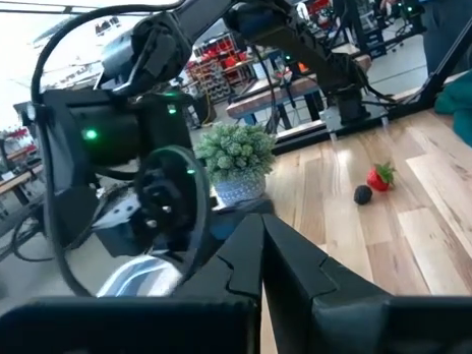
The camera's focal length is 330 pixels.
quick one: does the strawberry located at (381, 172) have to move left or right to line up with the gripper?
left
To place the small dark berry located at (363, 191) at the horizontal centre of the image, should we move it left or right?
left
